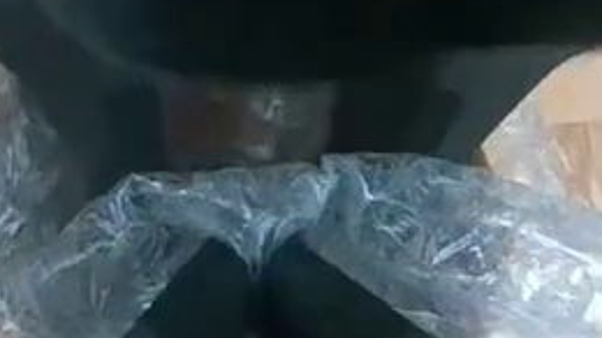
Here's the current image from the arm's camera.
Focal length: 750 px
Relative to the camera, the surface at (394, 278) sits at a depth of 4 in.
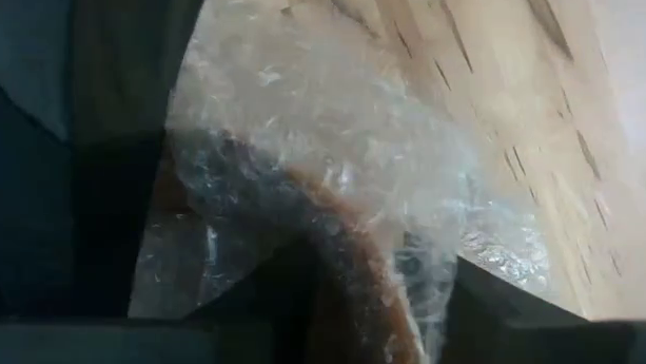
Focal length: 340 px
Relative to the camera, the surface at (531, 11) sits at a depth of 6 in.
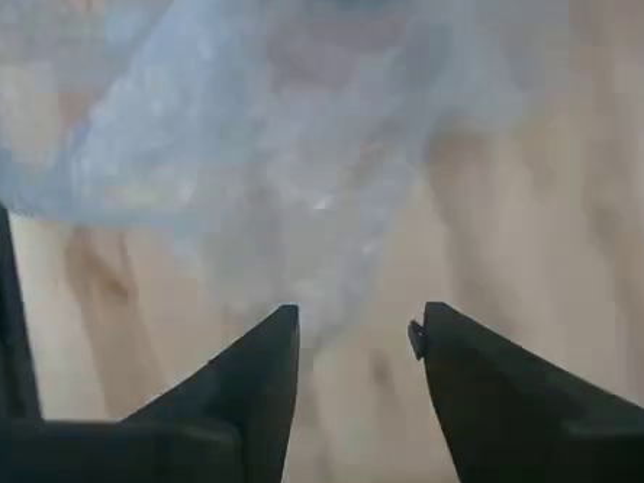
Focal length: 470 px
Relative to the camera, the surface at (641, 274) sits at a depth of 11 in.
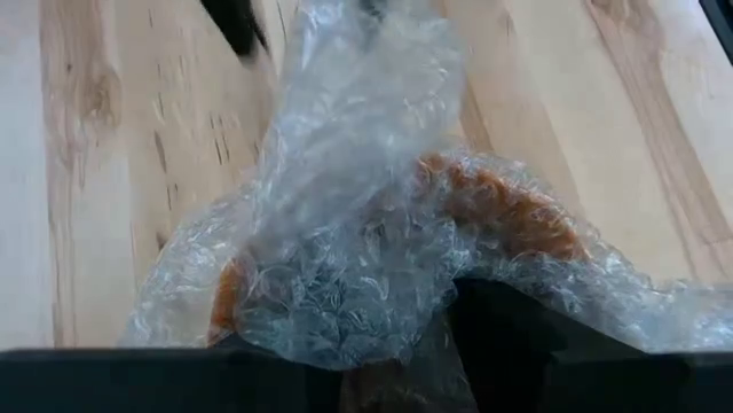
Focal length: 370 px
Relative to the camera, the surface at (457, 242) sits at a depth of 4 in.
